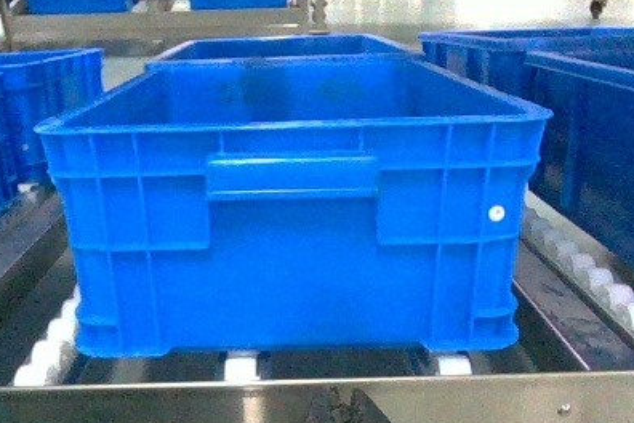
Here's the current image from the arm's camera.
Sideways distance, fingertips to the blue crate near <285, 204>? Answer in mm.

left: 5

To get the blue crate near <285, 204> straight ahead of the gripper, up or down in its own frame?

down

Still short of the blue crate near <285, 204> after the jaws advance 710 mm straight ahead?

no

